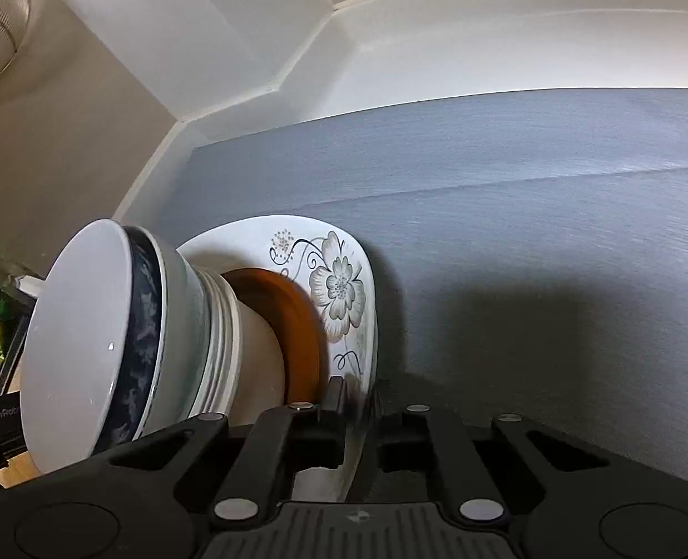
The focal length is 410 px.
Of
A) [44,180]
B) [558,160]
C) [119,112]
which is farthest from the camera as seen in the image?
[119,112]

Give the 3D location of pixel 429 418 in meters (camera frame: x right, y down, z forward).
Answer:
(0.020, 0.033, 0.094)

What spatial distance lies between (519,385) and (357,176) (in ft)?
0.571

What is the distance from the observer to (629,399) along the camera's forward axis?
133 mm

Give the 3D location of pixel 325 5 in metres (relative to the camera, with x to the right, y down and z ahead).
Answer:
(-0.023, -0.281, 0.360)

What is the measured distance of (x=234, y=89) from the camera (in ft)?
1.131

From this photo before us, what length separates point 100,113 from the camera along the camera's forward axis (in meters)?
0.331

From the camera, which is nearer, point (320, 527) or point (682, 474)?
point (320, 527)

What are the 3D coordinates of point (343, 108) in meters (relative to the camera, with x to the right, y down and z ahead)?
(-0.002, -0.151, 0.346)

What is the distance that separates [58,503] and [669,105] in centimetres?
30.9

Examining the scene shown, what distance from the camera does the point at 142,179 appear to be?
37.4cm

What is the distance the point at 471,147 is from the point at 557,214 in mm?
74

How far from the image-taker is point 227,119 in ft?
1.214

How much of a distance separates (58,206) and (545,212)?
0.383 meters

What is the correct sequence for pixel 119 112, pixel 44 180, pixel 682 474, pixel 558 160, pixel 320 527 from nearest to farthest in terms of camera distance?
1. pixel 320 527
2. pixel 682 474
3. pixel 558 160
4. pixel 44 180
5. pixel 119 112

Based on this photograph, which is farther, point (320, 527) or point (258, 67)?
point (258, 67)

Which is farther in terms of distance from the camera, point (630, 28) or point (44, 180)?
point (44, 180)

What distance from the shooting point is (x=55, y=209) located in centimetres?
30.8

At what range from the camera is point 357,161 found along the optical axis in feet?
0.924

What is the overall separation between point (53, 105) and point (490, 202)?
0.374m

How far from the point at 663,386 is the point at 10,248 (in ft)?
1.476

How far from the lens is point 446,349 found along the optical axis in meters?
0.188

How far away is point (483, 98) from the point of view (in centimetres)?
25.3
